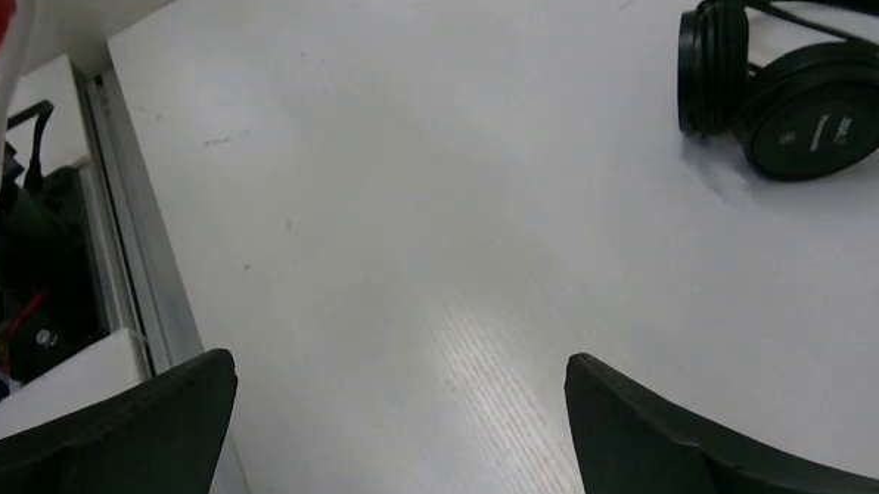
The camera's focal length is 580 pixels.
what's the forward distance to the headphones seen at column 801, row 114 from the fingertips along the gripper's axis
16.4 cm.
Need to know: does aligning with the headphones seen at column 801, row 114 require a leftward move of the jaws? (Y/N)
N.
